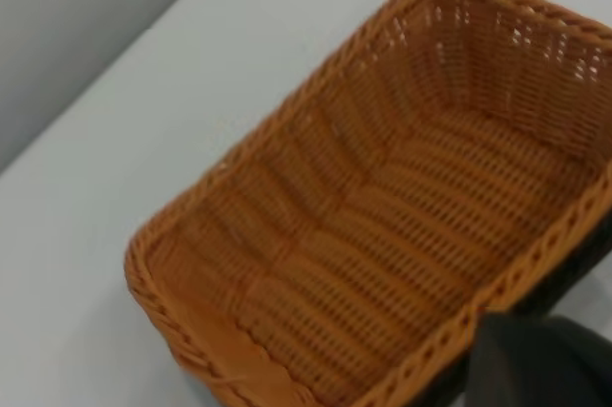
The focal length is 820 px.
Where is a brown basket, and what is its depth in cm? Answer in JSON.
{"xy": [398, 244], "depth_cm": 53.9}
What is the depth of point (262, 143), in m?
0.534
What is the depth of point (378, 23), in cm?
54.4
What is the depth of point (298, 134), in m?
0.547
